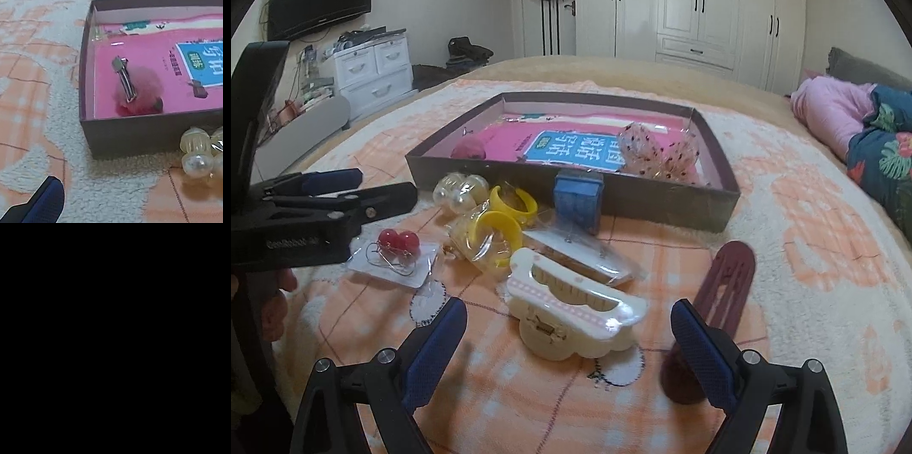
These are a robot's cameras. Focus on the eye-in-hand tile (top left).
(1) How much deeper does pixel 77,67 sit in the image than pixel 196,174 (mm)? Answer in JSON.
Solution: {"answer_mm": 124}
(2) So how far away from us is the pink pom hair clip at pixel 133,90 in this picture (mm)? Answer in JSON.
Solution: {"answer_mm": 198}
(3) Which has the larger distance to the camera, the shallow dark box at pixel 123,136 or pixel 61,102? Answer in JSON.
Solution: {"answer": "pixel 61,102"}
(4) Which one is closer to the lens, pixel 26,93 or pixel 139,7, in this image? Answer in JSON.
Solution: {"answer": "pixel 26,93"}
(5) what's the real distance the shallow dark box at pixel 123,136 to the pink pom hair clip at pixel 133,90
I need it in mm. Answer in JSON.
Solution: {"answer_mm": 44}
